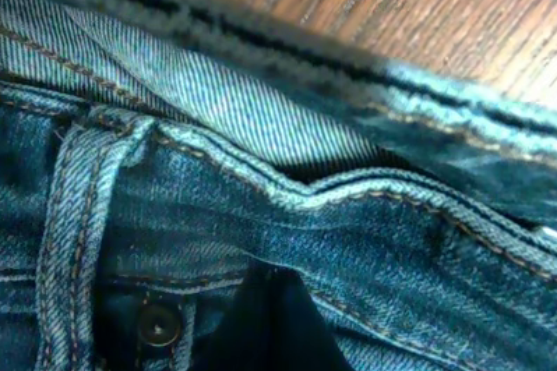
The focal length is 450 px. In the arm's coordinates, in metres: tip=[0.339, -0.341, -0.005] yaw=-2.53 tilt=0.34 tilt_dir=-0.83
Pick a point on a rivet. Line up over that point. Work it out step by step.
Rivet: at (159, 325)
Going straight down, the gripper lands at: (271, 285)
Error right in the picture ≈ -0.025 m
Error up in the picture ≈ -0.011 m
Picture right, in the arm's axes = (cos(yaw), sin(yaw)) = (cos(-2.53), sin(-2.53)) = (-0.819, -0.574)
Picture up, in the arm's axes = (-sin(yaw), cos(yaw)) = (0.574, -0.819)
Move = error right × picture right + error up × picture up = -0.025 × (-0.819, -0.574) + (-0.011) × (0.574, -0.819) = (0.014, 0.023) m
Target = tip + move = (0.339, -0.341) + (0.014, 0.023) = (0.353, -0.318) m
Distance to move = √(0.014² + 0.023²) = 0.027 m
Lined up before the move (within 0.02 m)? 0.027 ≥ 0.02, so no
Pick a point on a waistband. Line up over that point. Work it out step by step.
Waistband: at (289, 193)
Going straight down, the gripper lands at: (271, 285)
Error right in the picture ≈ 0.004 m
Error up in the picture ≈ 0.022 m
Picture right, in the arm's axes = (cos(yaw), sin(yaw)) = (cos(-2.53), sin(-2.53)) = (-0.819, -0.574)
Picture up, in the arm's axes = (-sin(yaw), cos(yaw)) = (0.574, -0.819)
Move = error right × picture right + error up × picture up = 0.004 × (-0.819, -0.574) + 0.022 × (0.574, -0.819) = (0.009, -0.020) m
Target = tip + move = (0.339, -0.341) + (0.009, -0.020) = (0.348, -0.361) m
Distance to move = √(0.009² + (-0.020)²) = 0.022 m
Lined up before the move (within 0.02 m)? 0.022 ≥ 0.02, so no
